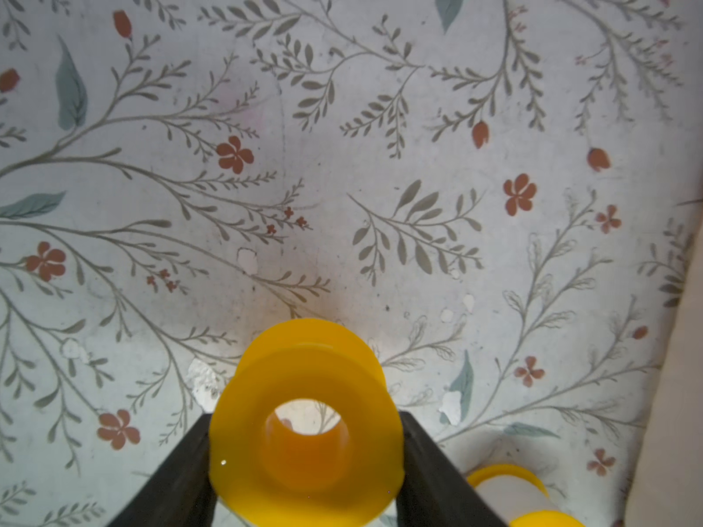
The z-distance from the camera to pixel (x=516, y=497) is 14.5 cm.
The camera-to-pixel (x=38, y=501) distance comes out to 11.8 cm.
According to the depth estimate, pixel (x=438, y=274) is 13.9 cm from the camera.
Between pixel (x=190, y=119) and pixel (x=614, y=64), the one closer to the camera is pixel (x=190, y=119).
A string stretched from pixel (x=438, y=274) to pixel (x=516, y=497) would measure 10.0 cm.
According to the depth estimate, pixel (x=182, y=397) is 12.4 cm from the camera.
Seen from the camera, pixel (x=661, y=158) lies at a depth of 15.1 cm.
